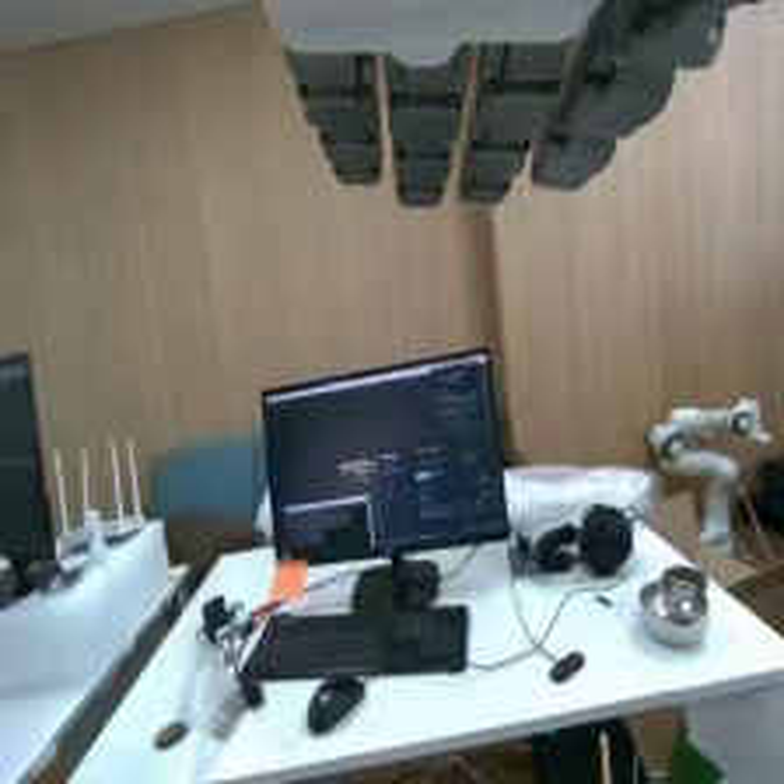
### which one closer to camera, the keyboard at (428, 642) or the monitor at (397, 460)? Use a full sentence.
Looking at the keyboard at (428, 642) and the monitor at (397, 460), what sits nearer the lens is the keyboard.

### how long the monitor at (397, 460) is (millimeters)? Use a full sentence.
The overall length of the monitor at (397, 460) works out to 530 millimeters.

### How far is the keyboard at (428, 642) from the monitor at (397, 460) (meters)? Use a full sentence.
The real-world distance between the keyboard at (428, 642) and the monitor at (397, 460) is approximately 0.306 meters.

